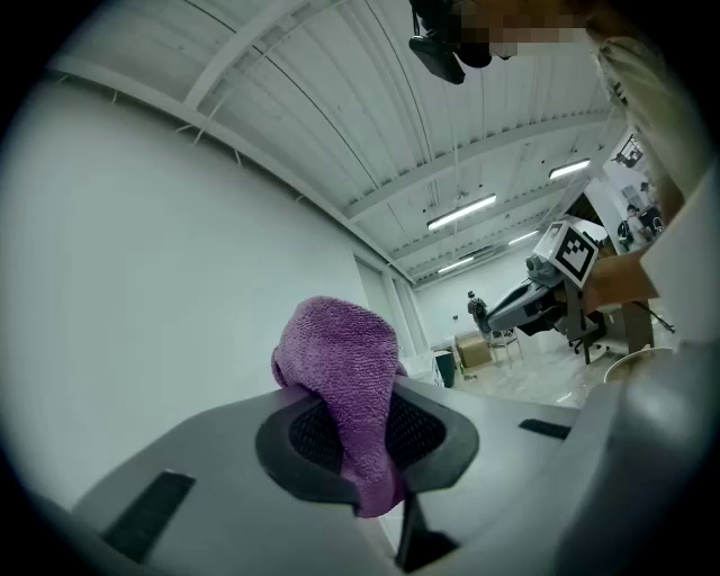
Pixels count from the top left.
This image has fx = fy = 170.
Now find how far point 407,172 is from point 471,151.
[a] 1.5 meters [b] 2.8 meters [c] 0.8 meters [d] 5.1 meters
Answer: [c]
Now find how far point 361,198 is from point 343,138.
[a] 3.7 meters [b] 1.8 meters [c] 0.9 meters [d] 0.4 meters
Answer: [c]
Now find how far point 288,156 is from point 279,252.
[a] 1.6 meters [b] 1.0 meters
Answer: [b]
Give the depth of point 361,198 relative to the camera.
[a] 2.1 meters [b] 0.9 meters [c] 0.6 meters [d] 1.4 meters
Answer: [a]
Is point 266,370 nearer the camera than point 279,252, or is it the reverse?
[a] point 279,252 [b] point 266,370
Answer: [b]
